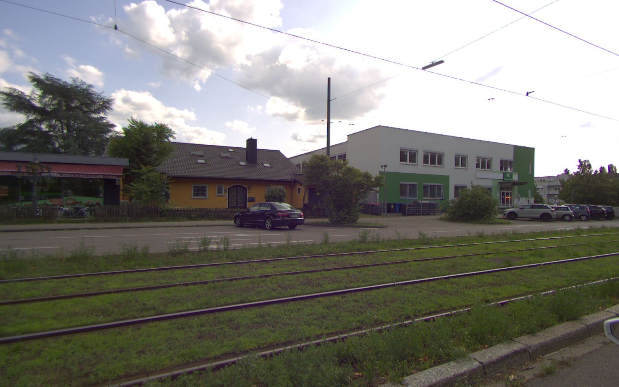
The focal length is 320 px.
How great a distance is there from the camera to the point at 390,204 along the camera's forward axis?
34.9 metres

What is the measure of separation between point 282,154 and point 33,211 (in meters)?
25.3

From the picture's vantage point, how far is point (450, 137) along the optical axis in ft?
131

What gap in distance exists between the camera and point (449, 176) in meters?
40.0

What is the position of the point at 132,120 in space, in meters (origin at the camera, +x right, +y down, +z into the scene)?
(-13.71, -5.58, 24.33)

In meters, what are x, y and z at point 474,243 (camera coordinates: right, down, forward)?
(5.61, 1.56, 10.92)

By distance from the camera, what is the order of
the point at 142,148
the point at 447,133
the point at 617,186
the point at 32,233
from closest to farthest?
the point at 32,233, the point at 142,148, the point at 447,133, the point at 617,186

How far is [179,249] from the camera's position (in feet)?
26.8

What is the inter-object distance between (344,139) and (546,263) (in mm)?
34120

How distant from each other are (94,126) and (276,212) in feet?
136

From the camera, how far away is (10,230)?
1449cm

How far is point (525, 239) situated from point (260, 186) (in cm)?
2413

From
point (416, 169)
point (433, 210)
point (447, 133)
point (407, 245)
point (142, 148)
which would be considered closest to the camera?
point (407, 245)

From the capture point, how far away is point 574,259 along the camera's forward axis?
8113mm

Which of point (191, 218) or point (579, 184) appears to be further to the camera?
point (579, 184)

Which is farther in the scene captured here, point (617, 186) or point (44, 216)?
point (617, 186)

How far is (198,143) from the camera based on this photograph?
3682cm

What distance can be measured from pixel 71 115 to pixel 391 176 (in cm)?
4266

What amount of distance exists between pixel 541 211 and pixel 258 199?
88.0 feet

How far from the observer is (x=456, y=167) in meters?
40.6

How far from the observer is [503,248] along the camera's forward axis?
31.0 feet

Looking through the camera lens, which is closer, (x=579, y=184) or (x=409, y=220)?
(x=409, y=220)

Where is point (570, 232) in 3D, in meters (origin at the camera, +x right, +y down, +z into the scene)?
(11.60, 1.58, 14.26)
